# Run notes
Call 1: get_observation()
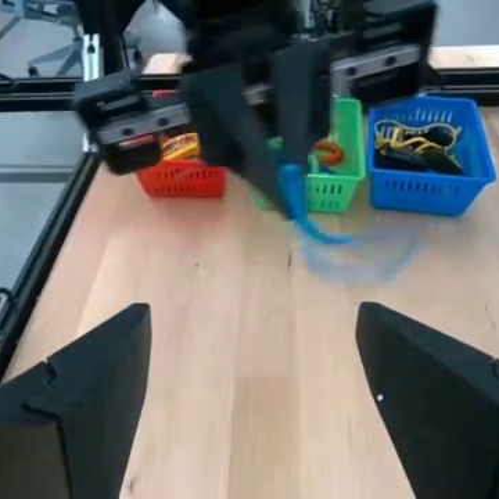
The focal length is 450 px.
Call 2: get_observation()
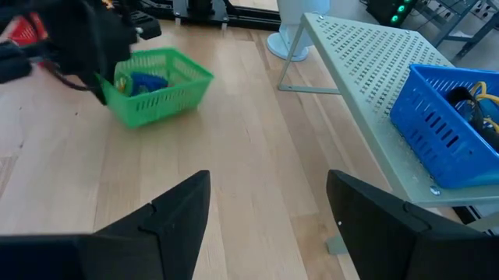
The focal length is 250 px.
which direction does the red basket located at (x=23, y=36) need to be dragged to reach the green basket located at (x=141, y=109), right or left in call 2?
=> Right.
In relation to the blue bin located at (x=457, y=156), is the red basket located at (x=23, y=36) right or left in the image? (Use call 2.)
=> Left.
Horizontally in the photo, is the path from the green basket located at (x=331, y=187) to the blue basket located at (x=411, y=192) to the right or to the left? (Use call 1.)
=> Right.
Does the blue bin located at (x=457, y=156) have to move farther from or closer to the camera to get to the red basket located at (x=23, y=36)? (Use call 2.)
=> Farther.
